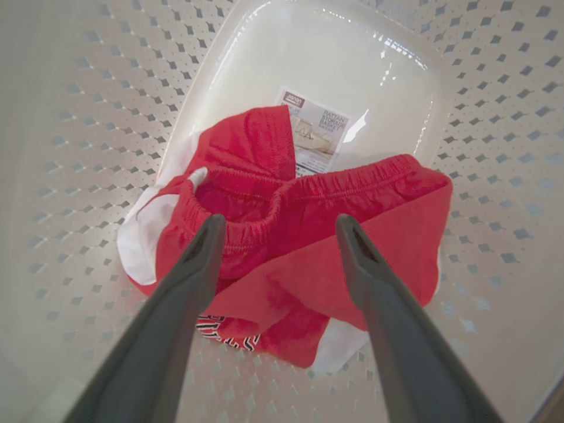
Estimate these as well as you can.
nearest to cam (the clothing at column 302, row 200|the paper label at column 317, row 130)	clothing
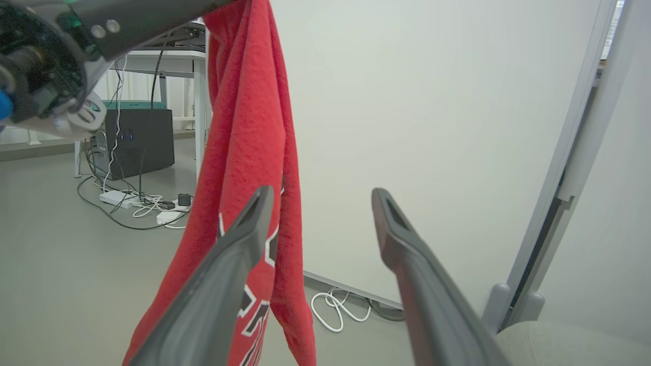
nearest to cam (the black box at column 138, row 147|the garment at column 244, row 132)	garment
